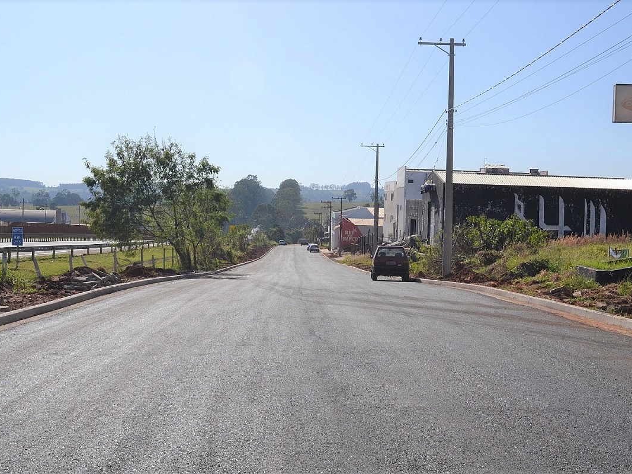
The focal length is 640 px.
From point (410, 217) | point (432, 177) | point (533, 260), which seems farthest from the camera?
point (410, 217)

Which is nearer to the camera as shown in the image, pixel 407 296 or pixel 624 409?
pixel 624 409

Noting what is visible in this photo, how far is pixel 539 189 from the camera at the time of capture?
46710 mm

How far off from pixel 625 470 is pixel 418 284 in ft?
68.2

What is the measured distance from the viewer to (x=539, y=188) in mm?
46616

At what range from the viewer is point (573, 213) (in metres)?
46.6

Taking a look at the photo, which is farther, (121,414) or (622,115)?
(622,115)

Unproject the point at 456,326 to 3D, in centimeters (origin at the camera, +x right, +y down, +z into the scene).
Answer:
(259, 165, 1178)

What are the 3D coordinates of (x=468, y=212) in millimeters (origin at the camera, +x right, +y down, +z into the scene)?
(11044, -1783, 46278)

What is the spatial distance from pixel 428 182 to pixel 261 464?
156 feet

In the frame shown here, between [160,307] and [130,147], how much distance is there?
23701 mm

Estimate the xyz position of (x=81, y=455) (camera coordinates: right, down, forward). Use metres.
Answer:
(-1.80, 1.68, 4.87)

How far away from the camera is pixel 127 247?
118 feet

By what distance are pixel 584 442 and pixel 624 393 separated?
6.31 feet

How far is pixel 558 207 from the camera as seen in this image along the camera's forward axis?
46537 mm

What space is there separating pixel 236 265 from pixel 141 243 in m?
20.9

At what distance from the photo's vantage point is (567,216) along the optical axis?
46.6 m

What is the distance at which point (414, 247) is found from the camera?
48.8 m

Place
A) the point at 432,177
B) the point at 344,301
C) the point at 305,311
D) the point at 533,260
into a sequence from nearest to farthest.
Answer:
the point at 305,311, the point at 344,301, the point at 533,260, the point at 432,177

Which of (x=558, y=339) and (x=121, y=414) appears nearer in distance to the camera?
(x=121, y=414)

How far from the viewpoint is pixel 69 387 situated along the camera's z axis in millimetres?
6889

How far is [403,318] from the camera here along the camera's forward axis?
1275 cm

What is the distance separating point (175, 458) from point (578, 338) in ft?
25.8
